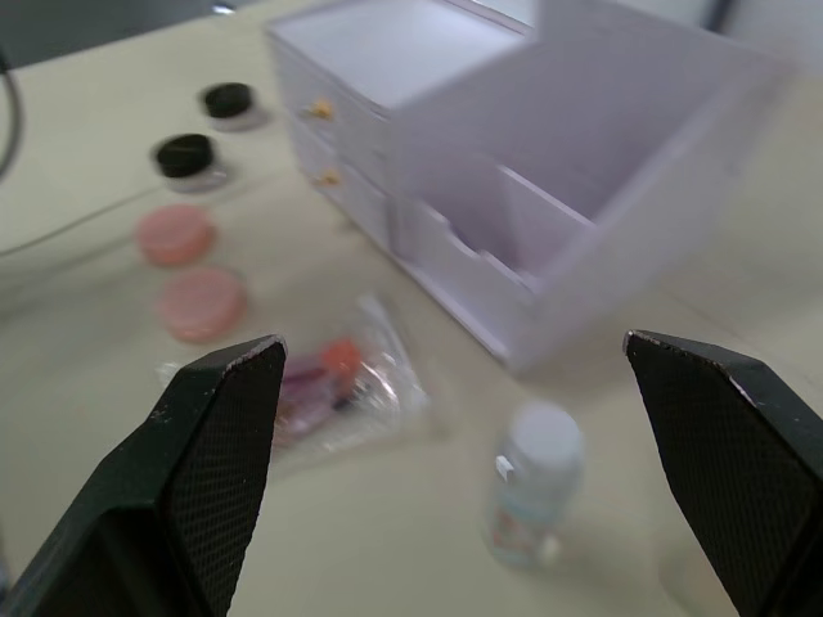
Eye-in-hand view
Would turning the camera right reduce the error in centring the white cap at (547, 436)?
Yes
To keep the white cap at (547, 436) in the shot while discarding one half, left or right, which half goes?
Left
